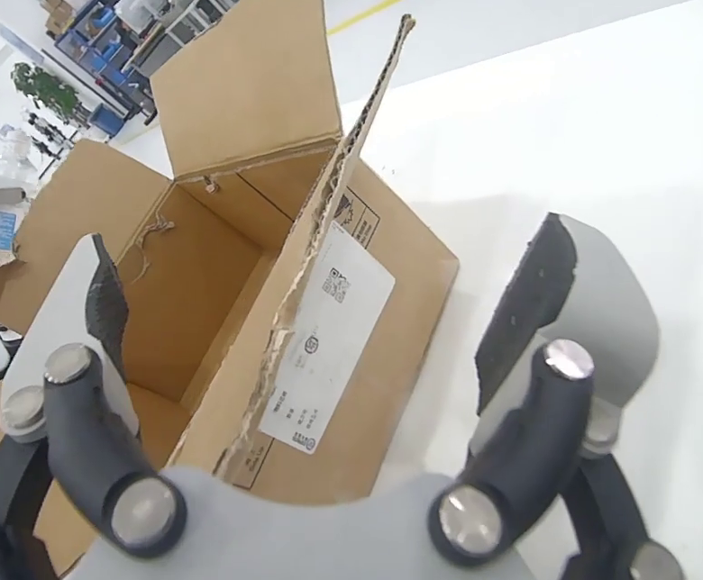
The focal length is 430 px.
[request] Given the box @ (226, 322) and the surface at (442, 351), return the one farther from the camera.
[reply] The box @ (226, 322).
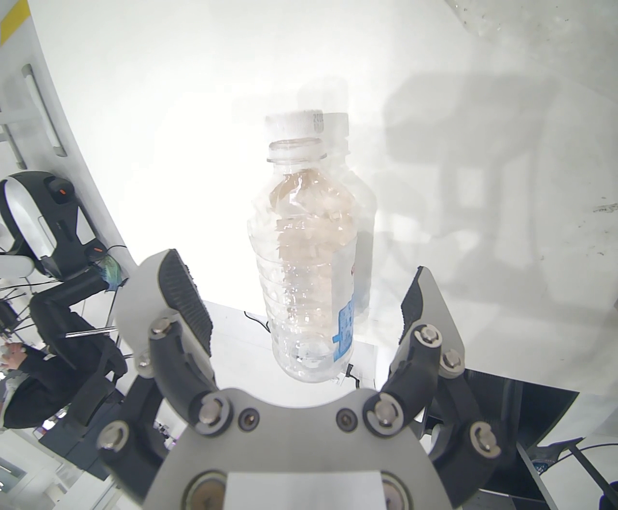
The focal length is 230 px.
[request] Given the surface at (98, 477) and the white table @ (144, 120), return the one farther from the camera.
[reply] The surface at (98, 477).
